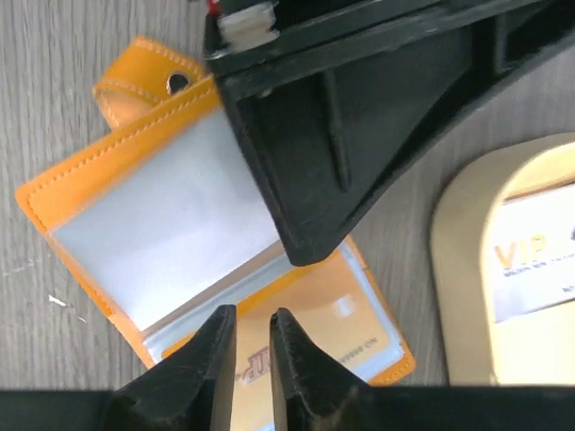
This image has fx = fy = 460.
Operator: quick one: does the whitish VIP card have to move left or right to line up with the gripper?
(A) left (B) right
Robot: (A) left
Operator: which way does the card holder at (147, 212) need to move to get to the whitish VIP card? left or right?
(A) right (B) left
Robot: (A) right
